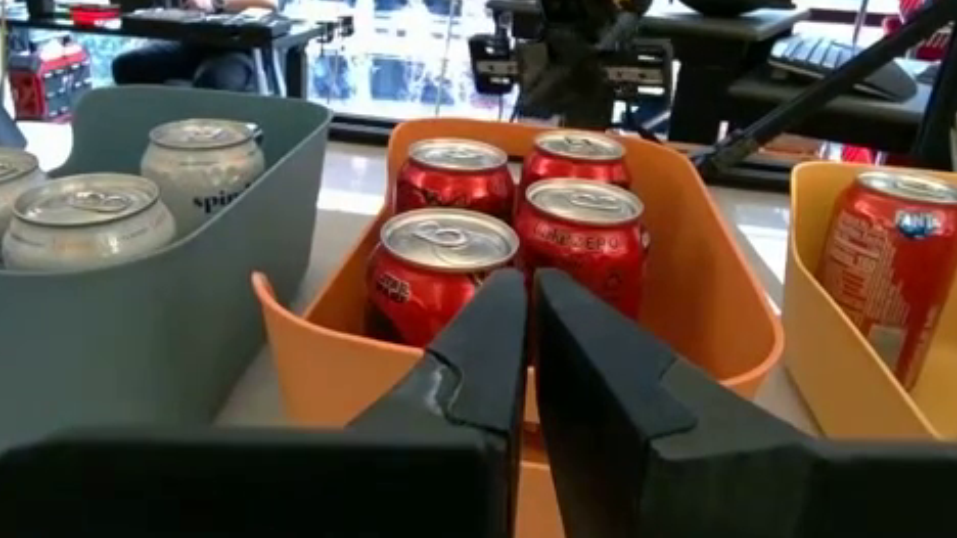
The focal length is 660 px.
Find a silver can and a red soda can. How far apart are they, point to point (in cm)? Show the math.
Silver can: at (95, 219), depth: about 26.5 cm
Red soda can: at (444, 244), depth: about 26.9 cm
Difference across the image: about 14.1 cm
Depth difference = 26.9 - 26.5 = 0.4 cm
Distance = sqrt(difference across the image^2 + depth difference^2) = sqrt(14.1^2 + 0.4^2) = 14.1 cm
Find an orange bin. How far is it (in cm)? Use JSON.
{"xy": [708, 311], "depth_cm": 29.6}
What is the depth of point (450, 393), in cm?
6.6
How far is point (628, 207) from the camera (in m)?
0.319
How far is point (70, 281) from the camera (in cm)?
23.4
